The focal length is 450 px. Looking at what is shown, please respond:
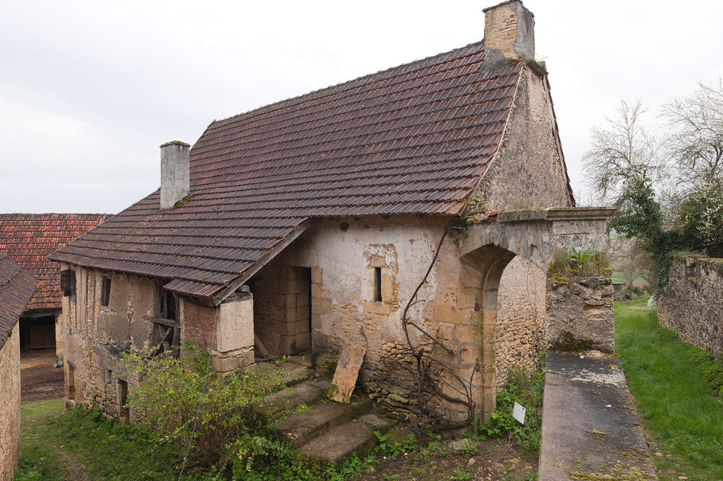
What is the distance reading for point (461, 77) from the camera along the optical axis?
9.18 meters

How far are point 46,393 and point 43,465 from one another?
7189mm

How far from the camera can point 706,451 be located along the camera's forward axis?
6.58 metres

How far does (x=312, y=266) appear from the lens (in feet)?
29.4

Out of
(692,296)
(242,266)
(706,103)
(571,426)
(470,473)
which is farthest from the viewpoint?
(706,103)

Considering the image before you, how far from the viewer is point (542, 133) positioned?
29.9 ft

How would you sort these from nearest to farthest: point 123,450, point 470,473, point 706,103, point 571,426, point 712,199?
point 571,426 < point 470,473 < point 123,450 < point 712,199 < point 706,103

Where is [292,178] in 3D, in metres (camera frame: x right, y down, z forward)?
(-1.53, -1.38, 10.04)

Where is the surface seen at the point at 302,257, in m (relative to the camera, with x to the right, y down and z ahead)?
(-1.19, 0.35, 9.17)

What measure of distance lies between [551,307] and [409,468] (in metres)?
3.18

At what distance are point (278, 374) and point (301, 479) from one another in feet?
5.09

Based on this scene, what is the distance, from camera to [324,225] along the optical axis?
871 centimetres

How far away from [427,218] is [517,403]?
11.4 feet

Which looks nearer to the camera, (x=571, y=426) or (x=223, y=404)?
(x=571, y=426)

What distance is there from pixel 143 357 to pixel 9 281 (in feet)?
9.19

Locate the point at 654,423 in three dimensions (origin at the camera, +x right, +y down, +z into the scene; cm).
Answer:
(508, 317, 779)

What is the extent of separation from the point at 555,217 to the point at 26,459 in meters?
10.4

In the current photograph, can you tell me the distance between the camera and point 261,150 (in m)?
12.0

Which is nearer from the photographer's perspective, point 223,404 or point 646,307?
point 223,404

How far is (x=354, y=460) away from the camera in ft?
21.4

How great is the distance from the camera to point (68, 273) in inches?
494

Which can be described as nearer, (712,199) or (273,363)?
(273,363)

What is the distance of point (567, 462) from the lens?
294 centimetres
